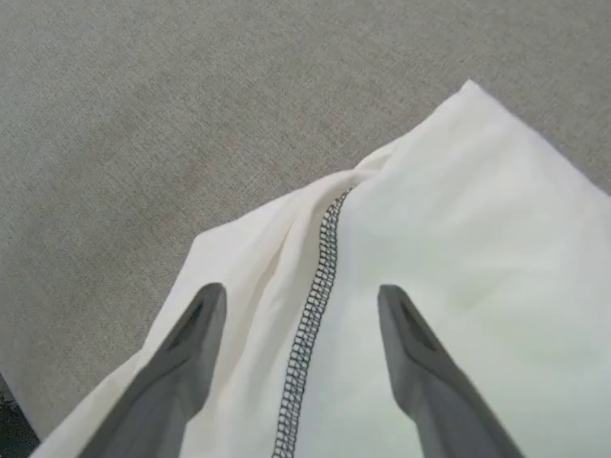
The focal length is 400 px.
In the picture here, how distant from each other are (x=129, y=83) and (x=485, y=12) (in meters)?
0.225

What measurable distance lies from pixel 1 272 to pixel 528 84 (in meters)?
0.315

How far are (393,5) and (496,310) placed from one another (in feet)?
0.664

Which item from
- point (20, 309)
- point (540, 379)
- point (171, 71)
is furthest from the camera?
point (171, 71)

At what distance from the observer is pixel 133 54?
0.859 ft

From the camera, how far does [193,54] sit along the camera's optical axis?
257 mm

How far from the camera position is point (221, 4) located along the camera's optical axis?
26.7cm

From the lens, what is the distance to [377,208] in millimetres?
166

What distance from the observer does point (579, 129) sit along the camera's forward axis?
213 millimetres

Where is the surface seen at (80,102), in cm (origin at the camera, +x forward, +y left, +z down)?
(25.4, 14.3, -8.0)

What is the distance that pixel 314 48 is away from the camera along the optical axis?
0.815 ft

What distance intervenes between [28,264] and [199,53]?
0.530 ft

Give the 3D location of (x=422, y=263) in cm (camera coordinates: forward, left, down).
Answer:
(16.2, -4.7, 1.4)

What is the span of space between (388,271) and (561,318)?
0.064 metres

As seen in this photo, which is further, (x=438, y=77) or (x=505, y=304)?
(x=438, y=77)

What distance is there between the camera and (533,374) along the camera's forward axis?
0.474 ft

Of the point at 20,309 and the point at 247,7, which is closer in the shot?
the point at 20,309

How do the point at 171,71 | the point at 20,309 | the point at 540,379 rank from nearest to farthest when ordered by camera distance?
the point at 540,379, the point at 20,309, the point at 171,71

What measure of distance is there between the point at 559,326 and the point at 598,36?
192mm

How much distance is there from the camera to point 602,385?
13.6 cm

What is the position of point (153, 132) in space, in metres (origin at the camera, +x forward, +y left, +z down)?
(0.240, 0.090, -0.057)

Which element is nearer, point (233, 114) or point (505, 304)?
point (505, 304)

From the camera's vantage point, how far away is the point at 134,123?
0.800 ft
